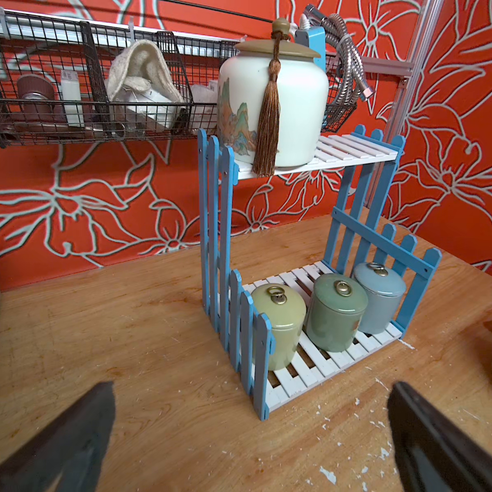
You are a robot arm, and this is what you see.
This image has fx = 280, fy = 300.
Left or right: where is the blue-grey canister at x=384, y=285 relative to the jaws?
Compared with the jaws, the blue-grey canister at x=384, y=285 is off to the right.
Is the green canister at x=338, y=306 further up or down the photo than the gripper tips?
In the photo, the green canister at x=338, y=306 appears further up.
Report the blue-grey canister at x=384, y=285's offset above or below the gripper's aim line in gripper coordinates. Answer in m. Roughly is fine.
The TCP, moving up or down in the end effector's frame to center on the blue-grey canister at x=384, y=285, needs to go 0.17 meters down.
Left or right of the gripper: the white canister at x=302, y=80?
To bring the tool in line with the white canister at x=302, y=80, nudge it right.
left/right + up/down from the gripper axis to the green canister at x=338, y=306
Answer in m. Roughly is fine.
Aligning the claw with the green canister at x=338, y=306 in the gripper's frame takes 0.13 meters right and 0.17 meters down.
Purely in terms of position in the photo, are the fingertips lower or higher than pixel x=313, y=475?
The fingertips are higher in the photo.
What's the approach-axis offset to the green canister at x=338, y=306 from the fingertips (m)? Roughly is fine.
The forward offset of the green canister at x=338, y=306 from the gripper's fingertips along the gripper's axis is 0.24 meters.
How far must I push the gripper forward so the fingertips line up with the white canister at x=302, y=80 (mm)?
In the gripper's forward direction, the gap from the tips to the white canister at x=302, y=80 measures 248 millimeters.
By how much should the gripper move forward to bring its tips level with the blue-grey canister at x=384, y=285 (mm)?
Only counting the approach direction, the blue-grey canister at x=384, y=285 is forward of the fingertip plane by 285 millimeters.
